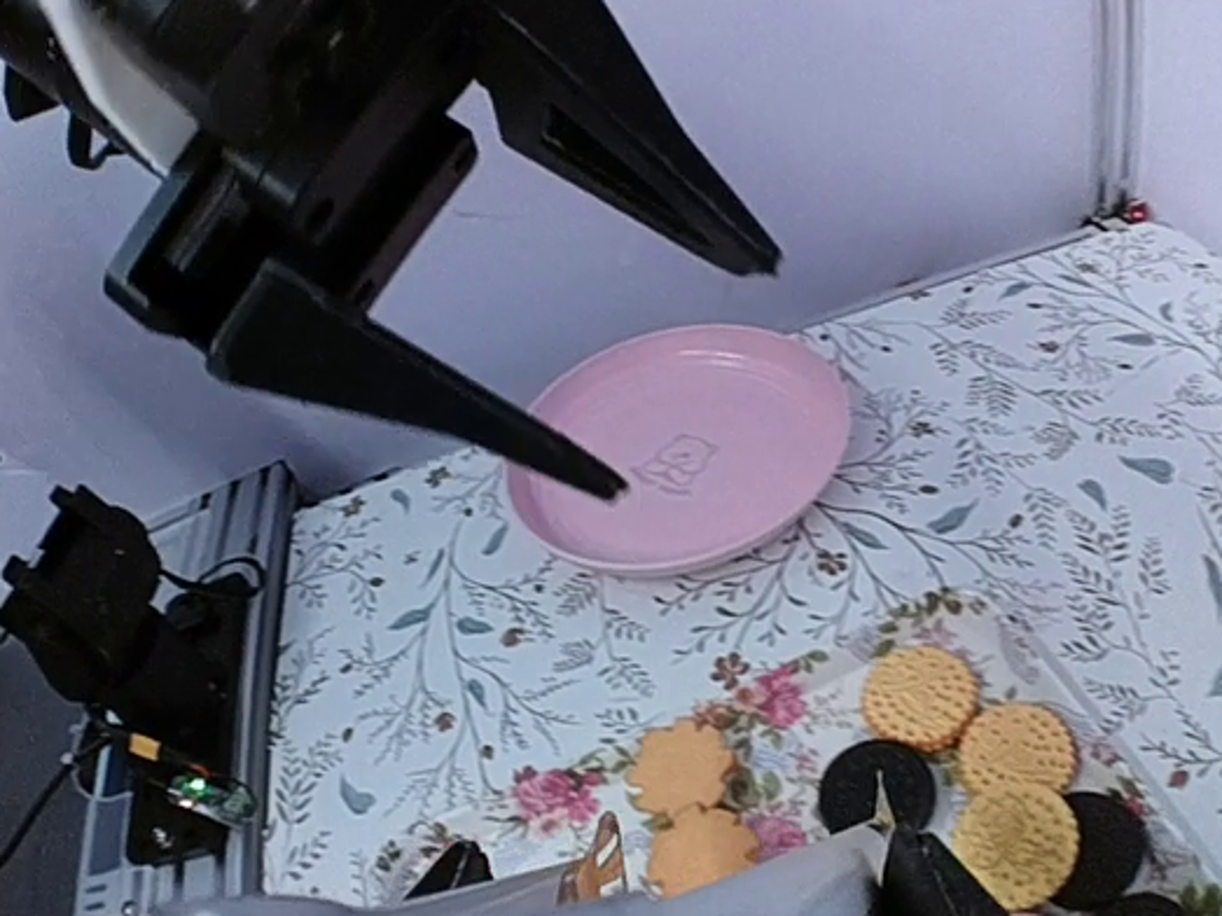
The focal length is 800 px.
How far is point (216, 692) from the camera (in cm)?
38.8
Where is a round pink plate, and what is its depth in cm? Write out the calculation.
Location: (727, 405)
Opposite edges: (512, 506), (849, 394)
Size in pixels = sqrt((849 - 512)**2 + (506 - 394)**2) = 355 px
Actual size ~ 19.6 cm
Depth = focal length * actual size / size in pixels = 800 * 19.6 / 355 = 44.2 cm
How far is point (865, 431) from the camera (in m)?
0.449
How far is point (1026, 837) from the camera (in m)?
0.244
